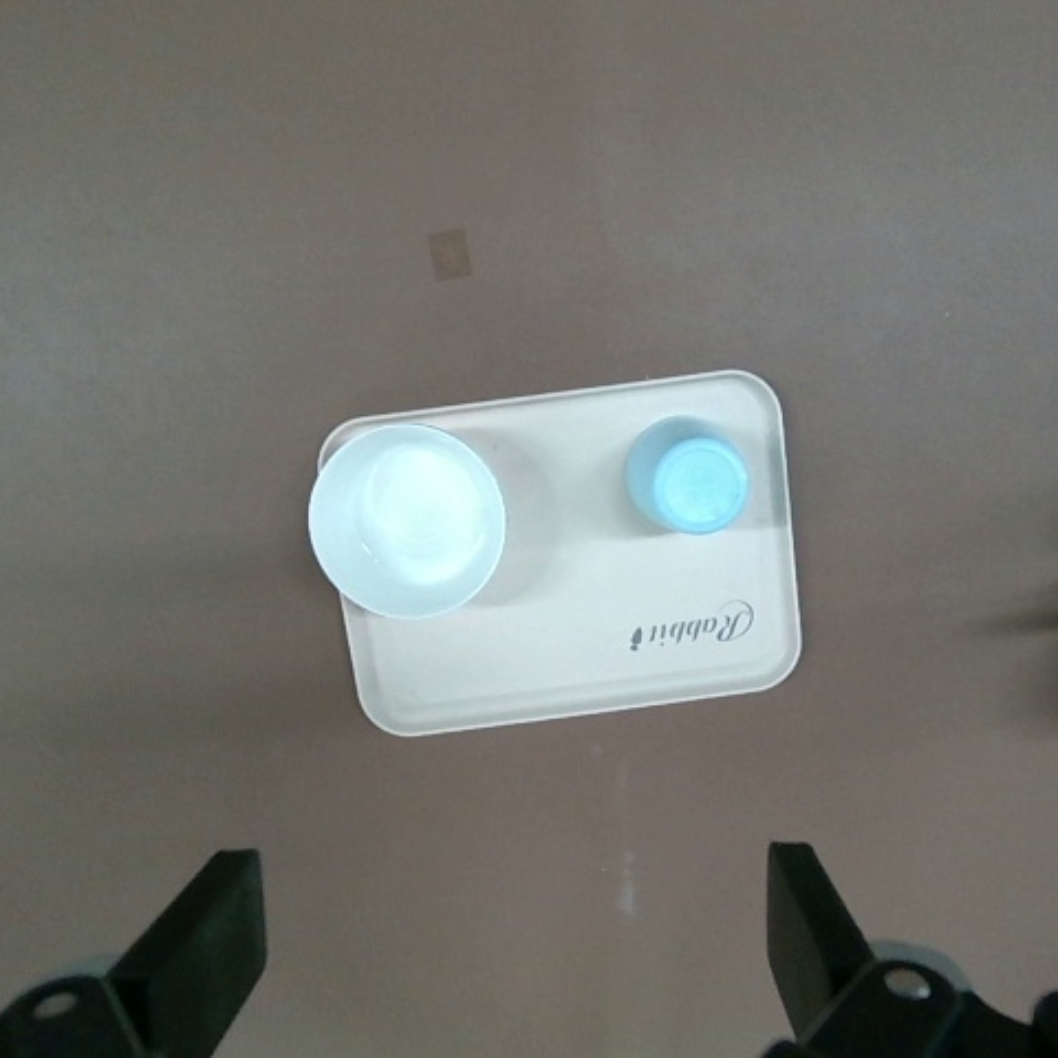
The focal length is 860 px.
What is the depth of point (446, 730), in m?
0.60
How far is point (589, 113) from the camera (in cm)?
53.4
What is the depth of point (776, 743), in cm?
60.6
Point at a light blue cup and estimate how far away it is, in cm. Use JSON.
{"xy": [686, 479], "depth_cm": 48.2}
